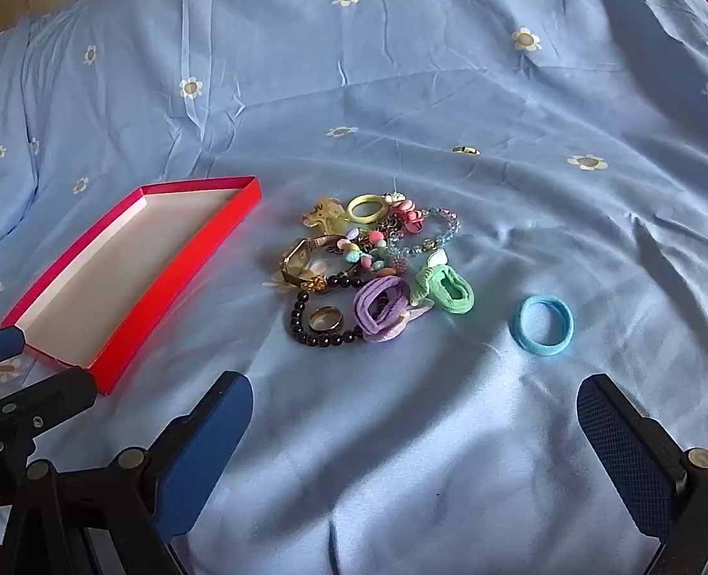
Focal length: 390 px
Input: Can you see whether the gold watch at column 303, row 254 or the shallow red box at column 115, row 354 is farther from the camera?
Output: gold watch
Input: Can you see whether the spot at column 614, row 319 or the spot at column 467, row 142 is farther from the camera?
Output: spot at column 467, row 142
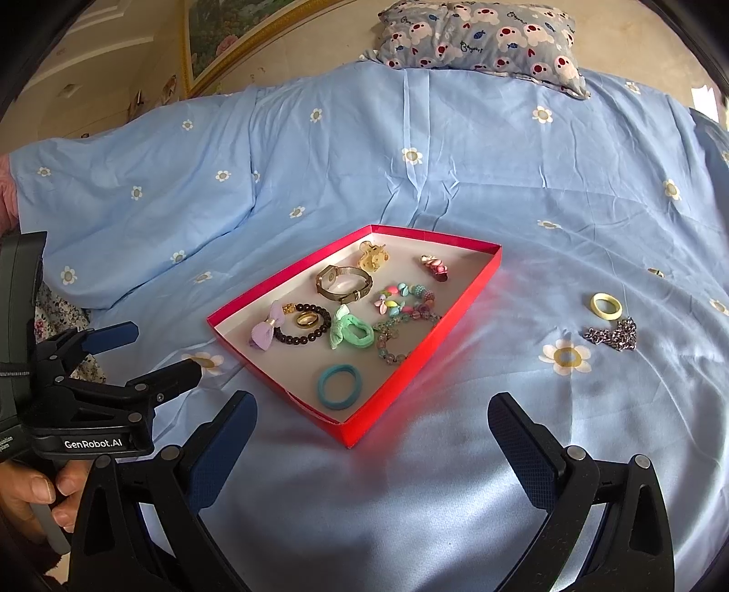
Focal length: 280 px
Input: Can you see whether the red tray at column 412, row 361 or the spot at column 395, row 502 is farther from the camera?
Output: red tray at column 412, row 361
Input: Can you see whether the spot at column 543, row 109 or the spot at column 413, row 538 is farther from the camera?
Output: spot at column 543, row 109
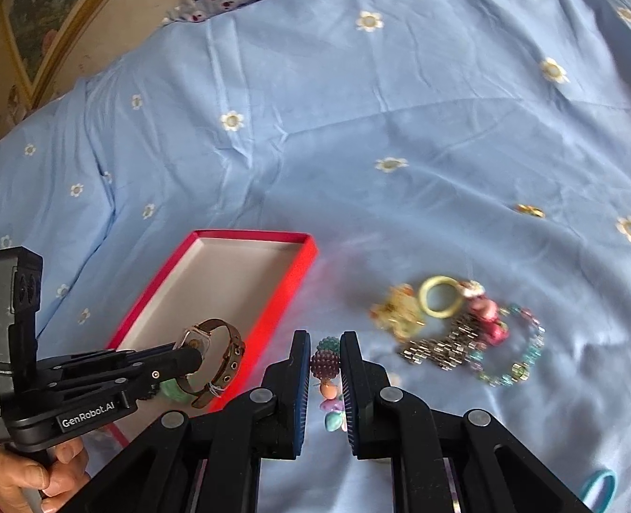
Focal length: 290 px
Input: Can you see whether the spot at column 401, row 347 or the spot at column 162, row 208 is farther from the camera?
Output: spot at column 162, row 208
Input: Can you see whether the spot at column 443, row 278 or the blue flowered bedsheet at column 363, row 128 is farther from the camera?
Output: blue flowered bedsheet at column 363, row 128
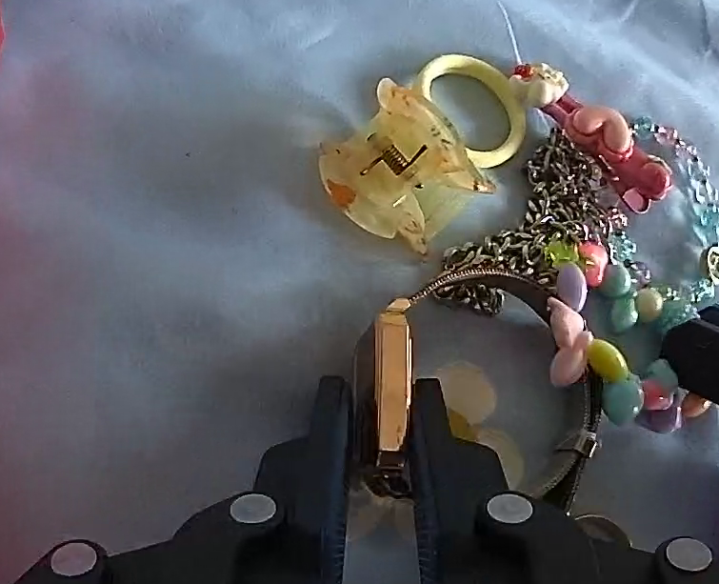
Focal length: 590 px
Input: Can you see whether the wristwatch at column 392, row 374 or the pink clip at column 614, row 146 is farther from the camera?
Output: pink clip
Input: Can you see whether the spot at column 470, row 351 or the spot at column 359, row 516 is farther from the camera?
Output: spot at column 470, row 351
